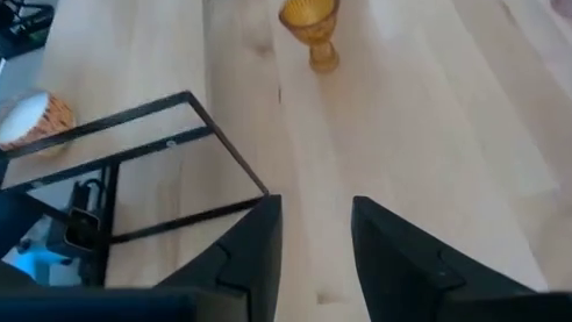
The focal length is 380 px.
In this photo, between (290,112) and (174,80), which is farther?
(290,112)

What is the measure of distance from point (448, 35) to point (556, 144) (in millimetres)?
176

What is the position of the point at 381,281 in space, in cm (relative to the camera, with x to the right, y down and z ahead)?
(2.1, 2.6, 8.3)

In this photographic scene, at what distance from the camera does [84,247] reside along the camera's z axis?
419 mm

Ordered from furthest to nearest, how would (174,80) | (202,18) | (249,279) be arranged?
(202,18) > (174,80) > (249,279)

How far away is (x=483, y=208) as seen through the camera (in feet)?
1.13

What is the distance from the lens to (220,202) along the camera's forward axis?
0.43 m

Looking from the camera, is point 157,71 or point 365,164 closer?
point 157,71

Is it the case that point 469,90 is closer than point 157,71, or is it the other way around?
point 157,71

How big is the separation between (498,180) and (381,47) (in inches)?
8.43

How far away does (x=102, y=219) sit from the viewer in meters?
0.45

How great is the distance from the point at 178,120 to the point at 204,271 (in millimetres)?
253

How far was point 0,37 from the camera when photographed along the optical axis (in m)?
0.68

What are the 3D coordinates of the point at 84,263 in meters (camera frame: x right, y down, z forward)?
(-0.231, 0.117, 0.431)

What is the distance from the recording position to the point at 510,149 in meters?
0.36

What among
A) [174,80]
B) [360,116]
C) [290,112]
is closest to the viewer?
[174,80]

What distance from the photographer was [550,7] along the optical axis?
0.42 m

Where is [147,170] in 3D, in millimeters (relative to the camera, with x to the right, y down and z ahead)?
(-179, 12, 484)

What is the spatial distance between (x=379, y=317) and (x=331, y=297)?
276 mm

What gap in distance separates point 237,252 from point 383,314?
0.04 meters

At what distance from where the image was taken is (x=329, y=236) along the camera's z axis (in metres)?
0.37

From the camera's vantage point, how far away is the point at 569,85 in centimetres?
37.5

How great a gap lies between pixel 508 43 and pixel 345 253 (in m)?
0.30
